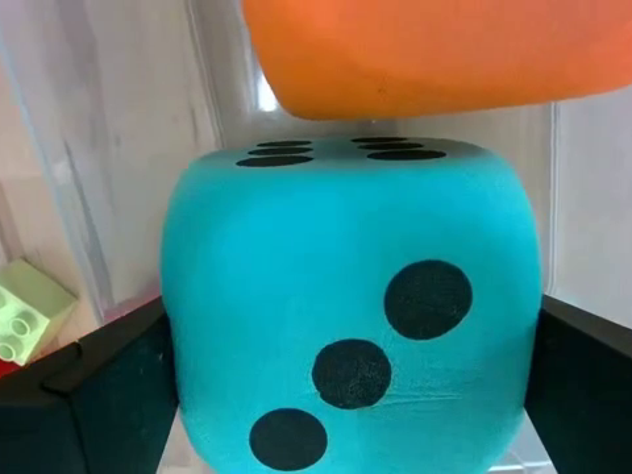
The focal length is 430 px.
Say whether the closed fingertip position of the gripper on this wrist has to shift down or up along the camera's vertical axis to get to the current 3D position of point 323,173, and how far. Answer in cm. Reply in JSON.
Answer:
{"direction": "up", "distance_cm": 2.9}

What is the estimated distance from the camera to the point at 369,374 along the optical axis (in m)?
0.080

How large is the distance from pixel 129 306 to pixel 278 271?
0.141 meters

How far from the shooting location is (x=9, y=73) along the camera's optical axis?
0.161m

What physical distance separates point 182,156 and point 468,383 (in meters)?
0.129

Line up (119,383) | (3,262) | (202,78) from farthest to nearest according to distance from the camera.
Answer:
(3,262) → (202,78) → (119,383)

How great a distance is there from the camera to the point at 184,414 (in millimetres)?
86

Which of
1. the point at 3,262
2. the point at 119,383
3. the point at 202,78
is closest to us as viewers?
the point at 119,383

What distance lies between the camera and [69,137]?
6.55 inches

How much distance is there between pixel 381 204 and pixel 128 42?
0.128 m

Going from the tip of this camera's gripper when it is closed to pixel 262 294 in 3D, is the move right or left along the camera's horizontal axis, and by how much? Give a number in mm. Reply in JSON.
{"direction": "left", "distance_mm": 19}

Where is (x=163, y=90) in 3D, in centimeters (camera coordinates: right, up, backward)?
(-5.6, 5.4, -15.6)

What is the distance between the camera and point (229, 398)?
81mm

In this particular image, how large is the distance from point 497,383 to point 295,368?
0.128 ft

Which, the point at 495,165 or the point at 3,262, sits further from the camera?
the point at 3,262

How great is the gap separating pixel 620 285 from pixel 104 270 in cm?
20.7

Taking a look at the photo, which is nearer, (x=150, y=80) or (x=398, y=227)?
(x=398, y=227)

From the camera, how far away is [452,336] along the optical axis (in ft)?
0.258

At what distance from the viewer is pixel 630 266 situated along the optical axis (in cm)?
15.5

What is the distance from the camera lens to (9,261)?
0.190 m

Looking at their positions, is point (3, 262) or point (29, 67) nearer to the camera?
point (29, 67)

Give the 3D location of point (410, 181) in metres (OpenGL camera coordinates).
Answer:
(0.016, 0.010, -0.074)

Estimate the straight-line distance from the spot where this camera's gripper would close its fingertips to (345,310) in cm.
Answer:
3.4

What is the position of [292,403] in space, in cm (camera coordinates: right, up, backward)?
(-0.4, -3.1, -8.1)

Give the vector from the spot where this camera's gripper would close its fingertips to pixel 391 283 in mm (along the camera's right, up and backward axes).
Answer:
(3, 10, 34)

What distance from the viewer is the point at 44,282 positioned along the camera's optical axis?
7.30 inches

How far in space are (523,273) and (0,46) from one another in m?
0.192
